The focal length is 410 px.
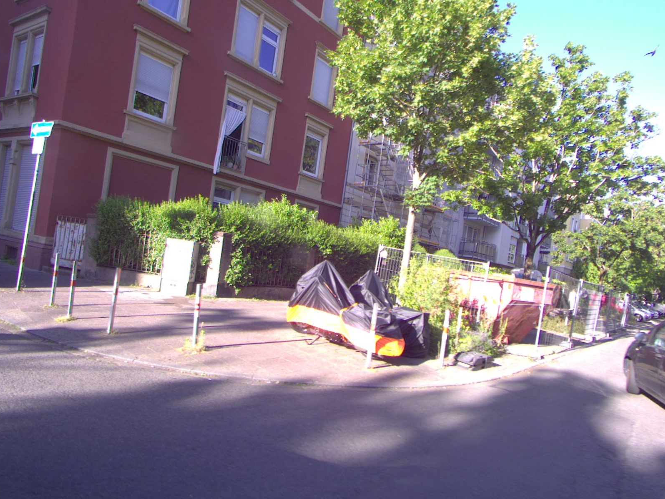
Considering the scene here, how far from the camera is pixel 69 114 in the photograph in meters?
11.8

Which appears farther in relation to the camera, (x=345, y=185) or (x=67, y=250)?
(x=345, y=185)

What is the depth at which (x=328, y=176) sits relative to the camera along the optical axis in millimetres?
19478

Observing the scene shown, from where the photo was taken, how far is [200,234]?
34.3 feet

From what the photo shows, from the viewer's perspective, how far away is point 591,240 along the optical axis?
30098 millimetres

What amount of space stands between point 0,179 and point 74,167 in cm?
409

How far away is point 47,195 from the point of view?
1178cm

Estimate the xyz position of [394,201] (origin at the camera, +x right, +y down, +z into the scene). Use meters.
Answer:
(3.46, -2.55, 22.58)

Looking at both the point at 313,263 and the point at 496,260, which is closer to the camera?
the point at 313,263

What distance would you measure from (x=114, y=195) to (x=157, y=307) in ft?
18.8

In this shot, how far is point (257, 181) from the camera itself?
1637 cm

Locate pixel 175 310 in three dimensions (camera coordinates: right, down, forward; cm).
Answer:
(-328, 124, 869)

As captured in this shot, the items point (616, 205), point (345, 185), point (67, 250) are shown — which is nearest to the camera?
point (67, 250)

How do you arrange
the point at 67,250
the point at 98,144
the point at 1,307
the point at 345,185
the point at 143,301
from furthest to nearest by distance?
the point at 345,185 > the point at 98,144 > the point at 67,250 > the point at 143,301 > the point at 1,307

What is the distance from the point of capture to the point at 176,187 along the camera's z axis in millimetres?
14103

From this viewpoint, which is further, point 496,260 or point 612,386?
point 496,260

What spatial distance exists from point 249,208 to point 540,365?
949cm

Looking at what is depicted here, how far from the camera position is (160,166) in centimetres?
1369

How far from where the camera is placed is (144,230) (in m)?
11.0

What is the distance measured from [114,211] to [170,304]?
11.5ft

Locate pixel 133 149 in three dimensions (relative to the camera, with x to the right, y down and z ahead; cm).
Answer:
(-615, -298, 1303)

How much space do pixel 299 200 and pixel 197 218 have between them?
26.6 feet

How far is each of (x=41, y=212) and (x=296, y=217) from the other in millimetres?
7139
